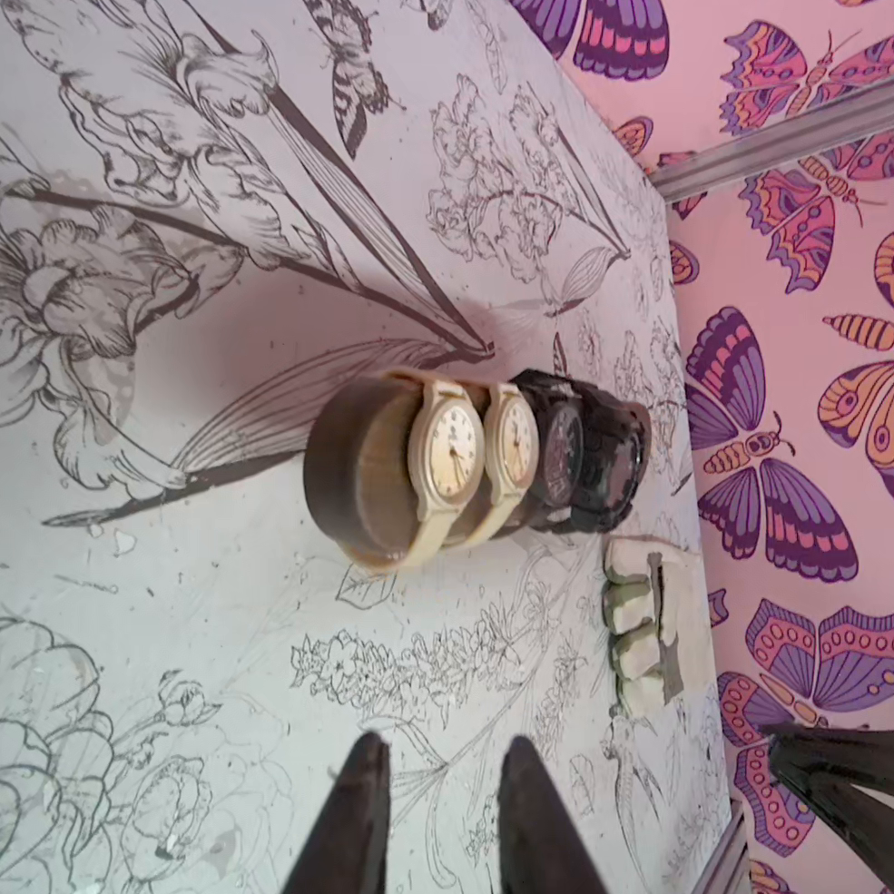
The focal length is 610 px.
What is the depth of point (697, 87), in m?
0.661
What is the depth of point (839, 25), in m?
0.596
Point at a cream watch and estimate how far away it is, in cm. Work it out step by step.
Position in the image: (512, 428)
Opposite edges: (488, 539), (519, 391)
Apparent size = √((519 - 488)² + (539 - 391)²) = 151 px
Real size ≈ 5.1 cm
Distance from the camera = focal length × real size / apparent size = 610 × 5.1 / 151 = 20.6 cm
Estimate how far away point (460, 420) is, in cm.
19.0
